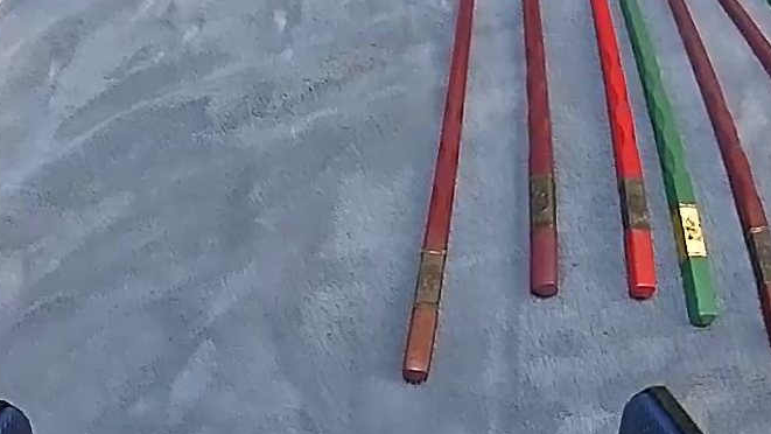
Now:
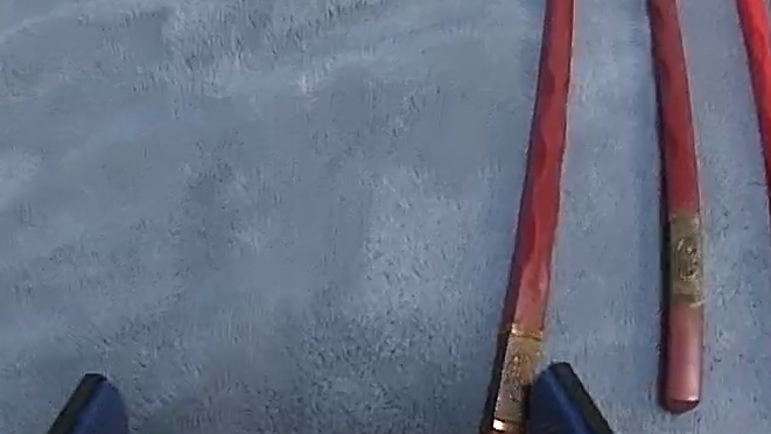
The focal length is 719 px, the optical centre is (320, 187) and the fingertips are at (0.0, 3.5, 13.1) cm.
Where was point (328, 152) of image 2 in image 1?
[310, 168]
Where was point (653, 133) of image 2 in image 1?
[525, 132]
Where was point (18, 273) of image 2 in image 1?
[123, 261]
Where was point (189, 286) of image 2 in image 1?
[229, 253]
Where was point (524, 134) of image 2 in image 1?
[435, 144]
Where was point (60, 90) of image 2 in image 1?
[144, 153]
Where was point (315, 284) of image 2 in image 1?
[304, 242]
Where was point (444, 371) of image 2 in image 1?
[384, 282]
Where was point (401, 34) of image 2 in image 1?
[355, 96]
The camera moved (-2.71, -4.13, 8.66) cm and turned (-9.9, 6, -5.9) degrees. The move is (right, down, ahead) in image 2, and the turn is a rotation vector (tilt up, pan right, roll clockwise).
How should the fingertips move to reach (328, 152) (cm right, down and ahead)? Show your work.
In image 1: (310, 168)
Lens distortion: small
Without the rotation = (310, 168) rotated by (9.9, -6, 5.9) degrees = (242, 36)
Disparity in y = 36 − 152 = -116 px
Pixels from centre = 36 − 187 = -151 px
Depth = (focal length × move down − pixels from centre × move ahead) ÷ disparity = (719 × (-4.13) − (-151) × 8.66) ÷ (-116) = (-2969.47 − (-1307.66)) ÷ (-116) = -1661.81 ÷ (-116) = 14.3 cm
Right of the camera = (x − centre x) × depth ÷ focal length = (328 − 320) × 14.3 ÷ 719 = 0.2 cm
Down from the camera = (y − centre y) × depth ÷ focal length = (152 − 187) × 14.3 ÷ 719 = -0.7 cm
Offset = (right, down, depth) − fingertips = (0.2, -0.7, 14.3) − (0.0, 3.5, 13.1) = (0.2, -4.2, 1.2) cm
Between the fingers? no
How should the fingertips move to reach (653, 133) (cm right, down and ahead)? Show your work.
In image 1: (525, 132)
Lens distortion: too large to triangulate
Estimated depth ≈ 15.1 cm
Right of the camera ≈ 7.6 cm
Down from the camera ≈ -1.2 cm
Offset = (right, down, depth) − fingertips = (7.6, -1.2, 15.1) − (0.0, 3.5, 13.1) = (7.6, -4.7, 2.0) cm
Between the fingers? no
